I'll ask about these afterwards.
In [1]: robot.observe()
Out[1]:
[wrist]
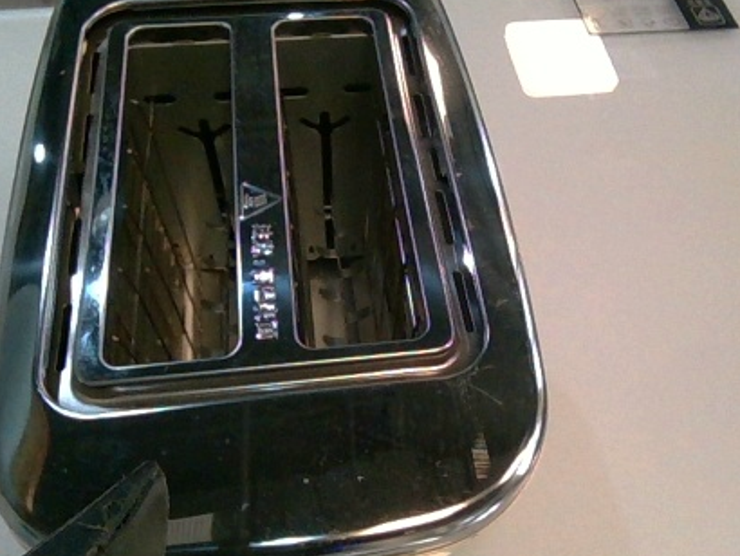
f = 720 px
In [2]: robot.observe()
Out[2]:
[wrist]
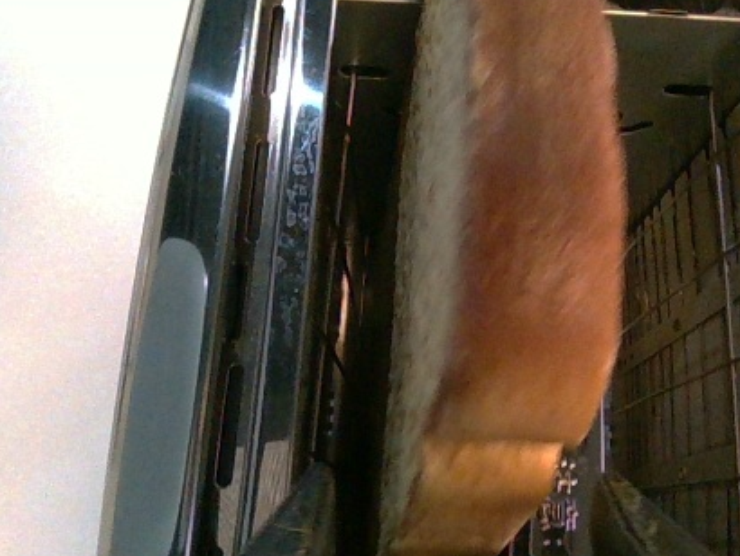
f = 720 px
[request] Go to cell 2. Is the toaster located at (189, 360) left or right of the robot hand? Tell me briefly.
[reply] Left, no doubt.
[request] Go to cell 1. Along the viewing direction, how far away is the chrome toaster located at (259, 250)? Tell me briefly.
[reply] It's roughly 21 cm from the lens.
